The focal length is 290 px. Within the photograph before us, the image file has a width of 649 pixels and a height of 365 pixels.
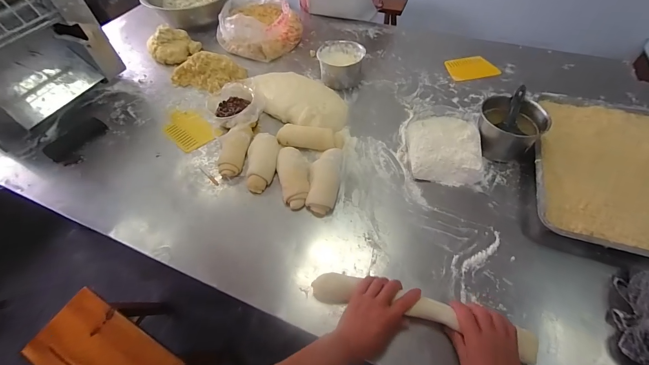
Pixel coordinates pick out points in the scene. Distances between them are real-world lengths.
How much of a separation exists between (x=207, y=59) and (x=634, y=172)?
1224mm

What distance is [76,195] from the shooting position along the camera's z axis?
0.764 m

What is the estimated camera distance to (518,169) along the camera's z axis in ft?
2.459

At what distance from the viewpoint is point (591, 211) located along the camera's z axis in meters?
0.634

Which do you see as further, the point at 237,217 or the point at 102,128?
the point at 102,128

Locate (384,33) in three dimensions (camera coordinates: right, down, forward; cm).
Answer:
(24.6, -61.2, 119.7)

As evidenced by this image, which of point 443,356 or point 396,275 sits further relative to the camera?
point 396,275

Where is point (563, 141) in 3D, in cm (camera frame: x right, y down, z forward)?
(63.8, -11.0, 77.8)

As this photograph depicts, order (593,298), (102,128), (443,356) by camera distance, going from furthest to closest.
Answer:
(102,128) → (593,298) → (443,356)

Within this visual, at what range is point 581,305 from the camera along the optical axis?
0.559 meters

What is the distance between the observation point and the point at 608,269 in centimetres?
58.2

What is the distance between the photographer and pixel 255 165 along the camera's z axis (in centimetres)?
74.9

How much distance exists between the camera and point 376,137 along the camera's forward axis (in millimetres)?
837

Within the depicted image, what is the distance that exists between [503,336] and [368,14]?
4.274 feet

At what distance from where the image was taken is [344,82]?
95.1 cm

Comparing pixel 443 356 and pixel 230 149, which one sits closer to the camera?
pixel 443 356

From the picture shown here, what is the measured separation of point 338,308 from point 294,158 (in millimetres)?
374

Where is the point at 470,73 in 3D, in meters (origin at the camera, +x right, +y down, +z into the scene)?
(0.505, -0.379, 1.008)

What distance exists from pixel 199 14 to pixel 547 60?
138.0 centimetres

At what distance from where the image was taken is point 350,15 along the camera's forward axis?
4.212ft

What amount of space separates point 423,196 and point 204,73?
2.685 ft

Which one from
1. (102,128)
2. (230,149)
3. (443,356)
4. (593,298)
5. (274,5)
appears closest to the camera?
(443,356)

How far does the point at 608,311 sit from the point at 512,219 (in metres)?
0.220
